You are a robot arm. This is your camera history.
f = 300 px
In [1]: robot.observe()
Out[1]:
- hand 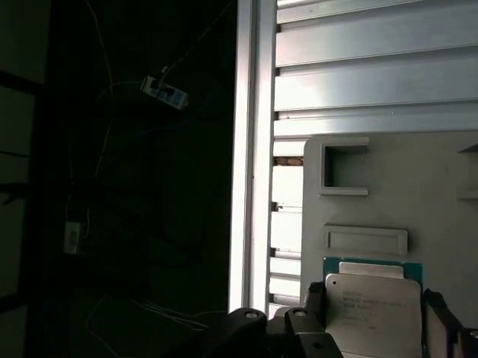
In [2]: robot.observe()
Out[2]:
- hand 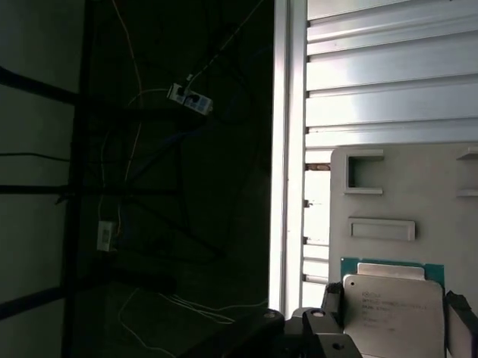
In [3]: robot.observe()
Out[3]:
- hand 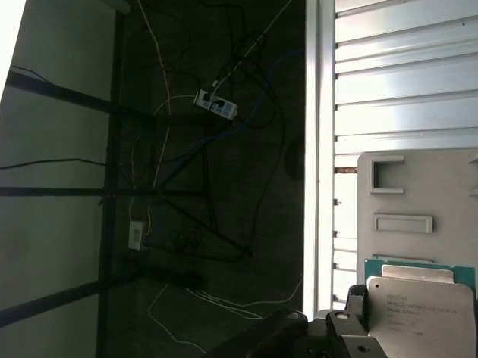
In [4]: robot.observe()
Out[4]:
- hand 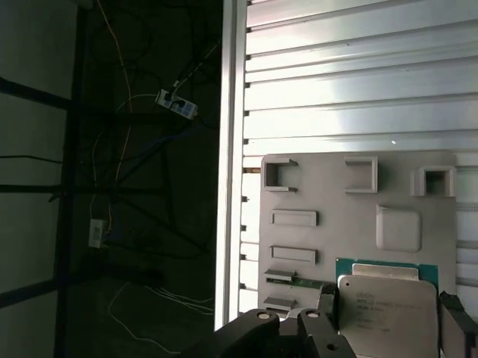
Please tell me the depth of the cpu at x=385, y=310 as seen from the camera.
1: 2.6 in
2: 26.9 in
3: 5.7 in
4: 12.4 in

3

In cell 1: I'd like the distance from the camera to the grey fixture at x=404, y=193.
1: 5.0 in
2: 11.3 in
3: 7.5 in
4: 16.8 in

3

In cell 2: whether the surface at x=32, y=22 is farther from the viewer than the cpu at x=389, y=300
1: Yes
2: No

1

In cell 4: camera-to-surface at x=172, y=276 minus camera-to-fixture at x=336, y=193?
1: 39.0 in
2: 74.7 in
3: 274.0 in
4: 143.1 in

1

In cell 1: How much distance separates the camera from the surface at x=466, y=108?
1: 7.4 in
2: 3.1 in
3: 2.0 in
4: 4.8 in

1

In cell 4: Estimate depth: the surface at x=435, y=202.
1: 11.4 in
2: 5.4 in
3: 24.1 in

1

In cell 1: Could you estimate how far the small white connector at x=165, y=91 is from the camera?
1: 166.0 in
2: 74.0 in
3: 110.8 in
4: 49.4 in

4

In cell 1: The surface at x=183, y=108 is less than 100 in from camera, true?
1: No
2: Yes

2

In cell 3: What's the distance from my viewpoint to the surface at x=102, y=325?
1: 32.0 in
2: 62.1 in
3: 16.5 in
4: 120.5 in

2

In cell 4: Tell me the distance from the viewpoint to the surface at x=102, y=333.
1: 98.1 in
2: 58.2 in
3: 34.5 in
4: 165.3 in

2

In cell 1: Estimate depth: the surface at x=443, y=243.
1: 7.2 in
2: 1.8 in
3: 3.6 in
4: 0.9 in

1

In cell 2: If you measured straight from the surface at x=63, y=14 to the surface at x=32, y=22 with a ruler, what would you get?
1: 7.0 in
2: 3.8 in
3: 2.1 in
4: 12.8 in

1

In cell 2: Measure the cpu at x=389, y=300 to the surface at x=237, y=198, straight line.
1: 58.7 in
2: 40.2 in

2

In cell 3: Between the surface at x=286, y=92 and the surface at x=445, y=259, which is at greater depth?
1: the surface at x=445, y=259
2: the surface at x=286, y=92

2

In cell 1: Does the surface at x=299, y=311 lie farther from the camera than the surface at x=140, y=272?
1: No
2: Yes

1

